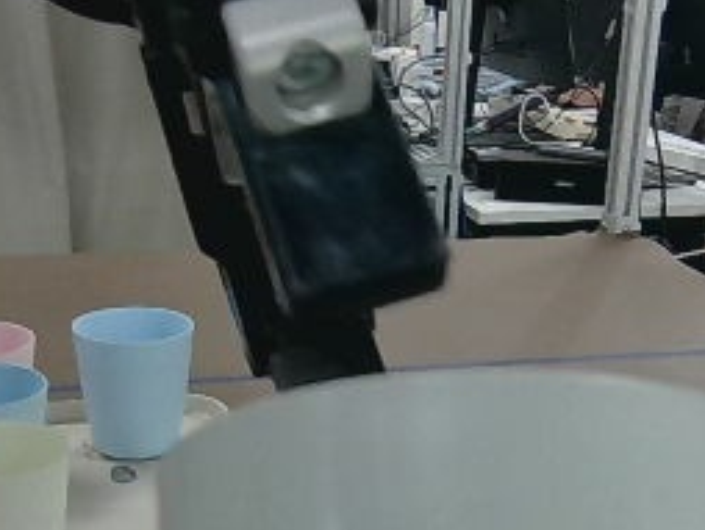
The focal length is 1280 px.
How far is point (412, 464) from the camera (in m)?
0.110
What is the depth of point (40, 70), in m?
1.775
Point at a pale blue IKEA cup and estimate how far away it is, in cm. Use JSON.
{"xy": [134, 353], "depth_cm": 78.8}
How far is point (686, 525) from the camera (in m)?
0.114
